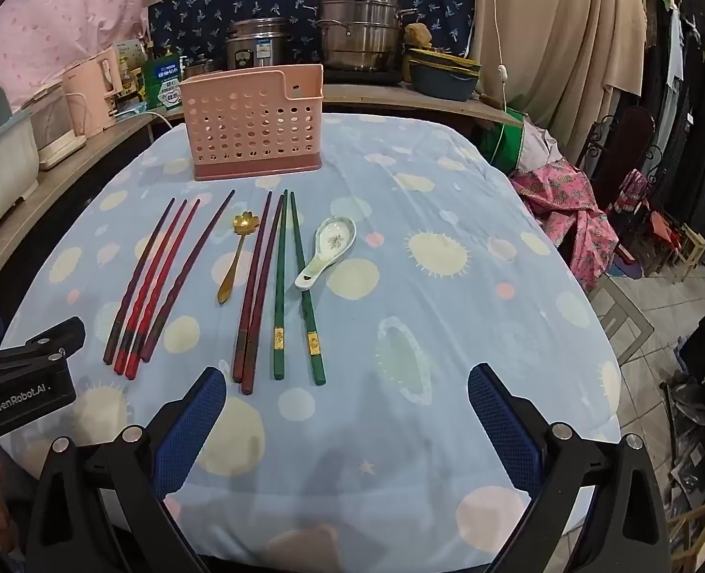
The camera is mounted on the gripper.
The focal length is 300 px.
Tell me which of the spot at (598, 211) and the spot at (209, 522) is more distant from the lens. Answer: spot at (598, 211)
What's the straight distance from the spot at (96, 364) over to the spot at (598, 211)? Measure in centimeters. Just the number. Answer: 117.9
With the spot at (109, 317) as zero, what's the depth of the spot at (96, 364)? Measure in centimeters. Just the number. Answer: -3.2
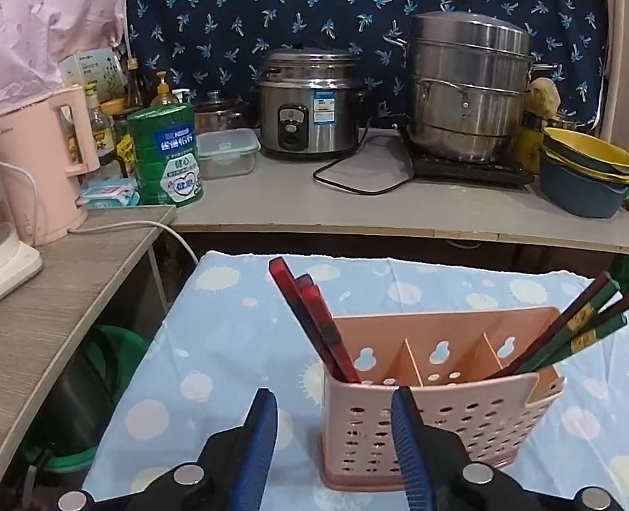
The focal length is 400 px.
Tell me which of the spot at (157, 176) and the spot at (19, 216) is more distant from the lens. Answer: spot at (157, 176)
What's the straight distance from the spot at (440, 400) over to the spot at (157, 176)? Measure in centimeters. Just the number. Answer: 63.0
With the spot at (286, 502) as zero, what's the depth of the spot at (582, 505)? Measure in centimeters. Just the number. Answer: -22.8
